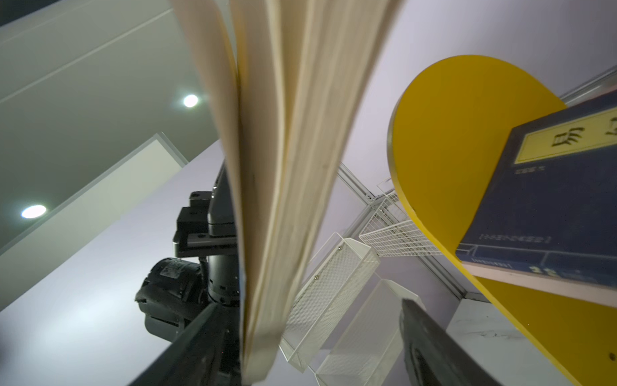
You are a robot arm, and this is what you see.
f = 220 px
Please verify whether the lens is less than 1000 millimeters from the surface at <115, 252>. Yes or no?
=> yes
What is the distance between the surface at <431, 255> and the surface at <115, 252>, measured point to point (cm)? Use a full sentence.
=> As the crow flies, the surface at <431, 255> to the surface at <115, 252> is 97.8 centimeters.
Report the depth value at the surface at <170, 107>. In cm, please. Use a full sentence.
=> From the lens, the surface at <170, 107> is about 178.0 centimeters away.
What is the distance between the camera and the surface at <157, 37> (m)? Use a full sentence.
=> From the viewpoint of this photo, the surface at <157, 37> is 1.397 meters away.
